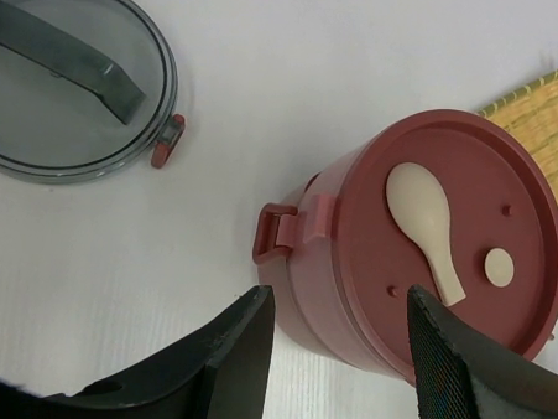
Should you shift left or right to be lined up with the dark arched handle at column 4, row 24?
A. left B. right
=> A.
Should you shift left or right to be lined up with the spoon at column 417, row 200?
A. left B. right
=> B.
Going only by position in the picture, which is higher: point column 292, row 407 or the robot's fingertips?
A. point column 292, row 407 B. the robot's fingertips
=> B.
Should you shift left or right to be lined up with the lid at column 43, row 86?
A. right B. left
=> B.
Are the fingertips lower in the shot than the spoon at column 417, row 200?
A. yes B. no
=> A.
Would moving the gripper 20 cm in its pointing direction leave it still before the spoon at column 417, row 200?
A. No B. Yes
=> A.
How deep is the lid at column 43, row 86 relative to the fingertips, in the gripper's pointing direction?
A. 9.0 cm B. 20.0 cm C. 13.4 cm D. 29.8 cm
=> B.
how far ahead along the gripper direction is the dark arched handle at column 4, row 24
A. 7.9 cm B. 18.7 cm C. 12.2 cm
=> B.
